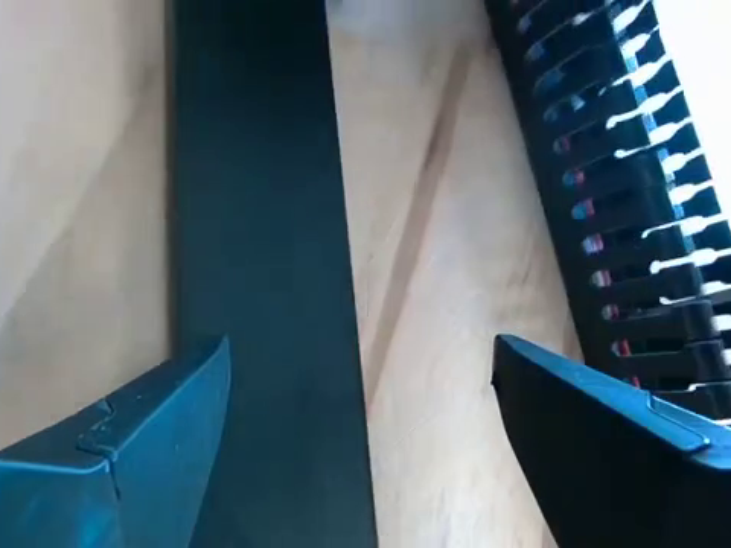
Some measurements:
From the camera's point of view, is the spot at pixel (128,31) or the slotted bar at (623,198) farther away? -> the slotted bar at (623,198)
Which is the far one, the spot at pixel (512,136) or the spot at pixel (687,326)? -> the spot at pixel (512,136)
Which is the closer of the two, the spot at pixel (351,101) or the spot at pixel (227,512)? -> the spot at pixel (227,512)
